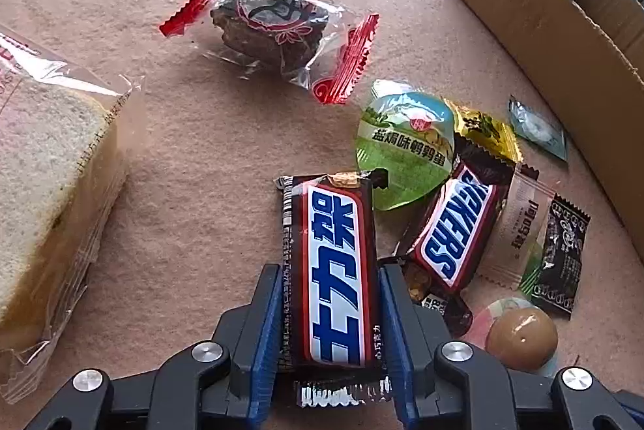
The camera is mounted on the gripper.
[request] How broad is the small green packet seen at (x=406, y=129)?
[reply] 3.9 cm
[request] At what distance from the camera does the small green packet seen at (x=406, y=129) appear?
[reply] 15.2 cm
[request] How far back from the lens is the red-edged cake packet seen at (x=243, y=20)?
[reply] 14.9 cm
